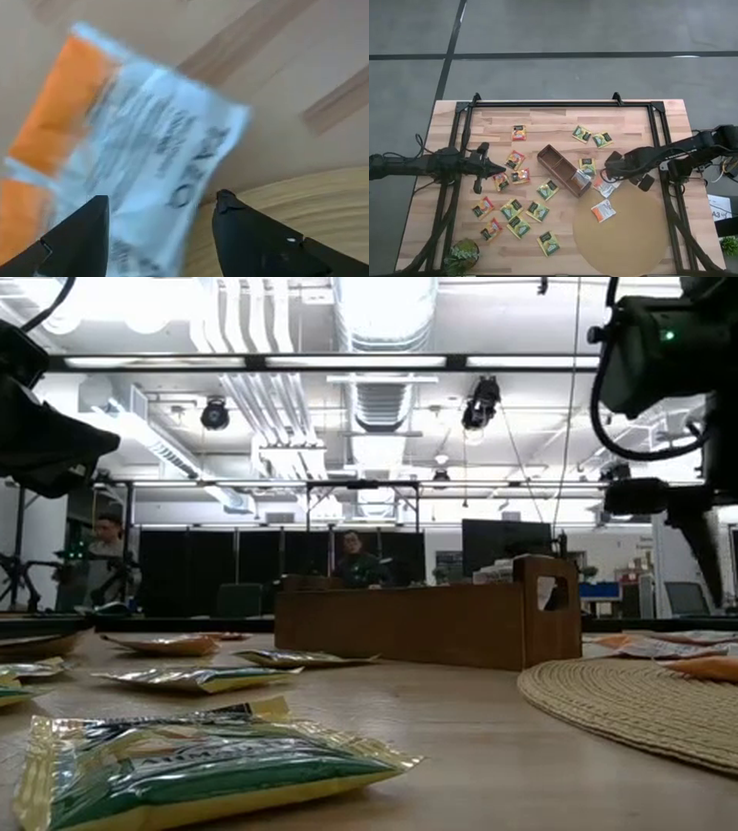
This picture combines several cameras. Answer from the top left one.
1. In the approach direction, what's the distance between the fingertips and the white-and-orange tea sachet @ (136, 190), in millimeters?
24 millimeters in the pointing direction.
